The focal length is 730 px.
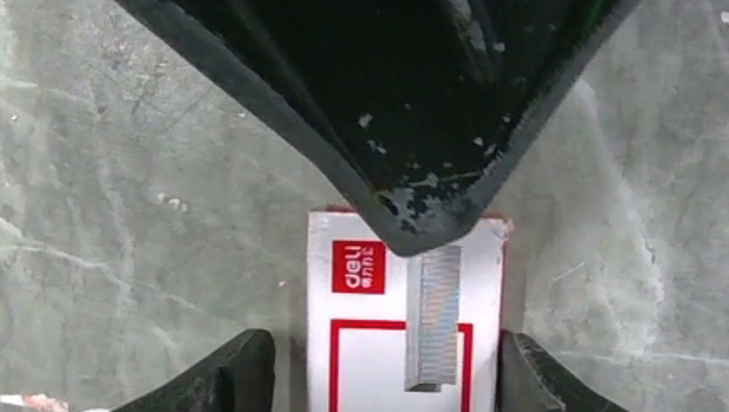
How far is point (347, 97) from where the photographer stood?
83 mm

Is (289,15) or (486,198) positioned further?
(486,198)

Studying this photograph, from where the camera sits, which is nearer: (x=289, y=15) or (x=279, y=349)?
(x=289, y=15)

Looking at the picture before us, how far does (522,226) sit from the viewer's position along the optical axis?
0.15 metres

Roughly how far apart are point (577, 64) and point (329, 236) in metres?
0.06

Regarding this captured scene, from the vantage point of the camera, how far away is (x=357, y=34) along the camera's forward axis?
0.258 feet

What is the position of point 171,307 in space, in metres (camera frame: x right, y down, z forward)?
(-0.041, 0.022, 0.156)

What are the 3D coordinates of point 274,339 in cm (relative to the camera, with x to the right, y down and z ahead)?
(-1.9, 2.8, 15.4)

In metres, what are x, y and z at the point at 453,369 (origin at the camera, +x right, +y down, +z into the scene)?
(0.017, 0.031, 0.136)

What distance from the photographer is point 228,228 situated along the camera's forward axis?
0.505 ft

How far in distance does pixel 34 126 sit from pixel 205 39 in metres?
0.10

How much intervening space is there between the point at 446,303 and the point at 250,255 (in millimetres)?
44

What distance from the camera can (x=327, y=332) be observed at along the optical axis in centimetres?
13.7

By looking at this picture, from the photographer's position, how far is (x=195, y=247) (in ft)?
0.51

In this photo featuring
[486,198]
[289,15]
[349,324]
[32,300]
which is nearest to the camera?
[289,15]

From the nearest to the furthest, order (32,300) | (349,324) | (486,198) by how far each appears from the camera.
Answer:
(486,198) < (349,324) < (32,300)

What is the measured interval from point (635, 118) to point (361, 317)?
6.8 centimetres

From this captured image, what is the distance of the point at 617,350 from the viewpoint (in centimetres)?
14.8

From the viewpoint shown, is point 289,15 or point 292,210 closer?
point 289,15

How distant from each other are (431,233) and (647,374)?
0.08 meters

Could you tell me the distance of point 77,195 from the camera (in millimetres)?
156

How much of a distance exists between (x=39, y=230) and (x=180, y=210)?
0.03m

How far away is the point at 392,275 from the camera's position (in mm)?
136
